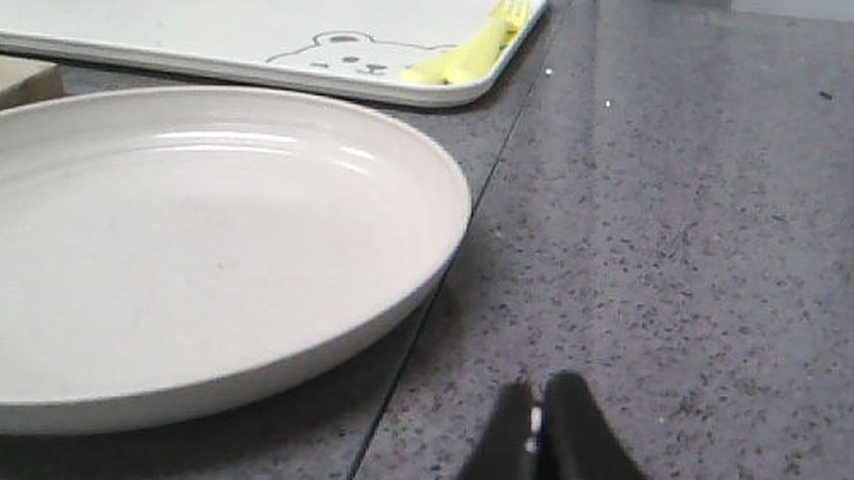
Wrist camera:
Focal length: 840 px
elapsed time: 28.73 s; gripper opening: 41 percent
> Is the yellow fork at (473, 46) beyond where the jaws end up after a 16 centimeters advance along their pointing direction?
yes
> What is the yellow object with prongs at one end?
A fork
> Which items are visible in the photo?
Plate, tray, yellow fork, speckled countertop, gripper tip, partial brown object
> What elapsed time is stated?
The stated elapsed time is 28.73 s.
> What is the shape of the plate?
Round
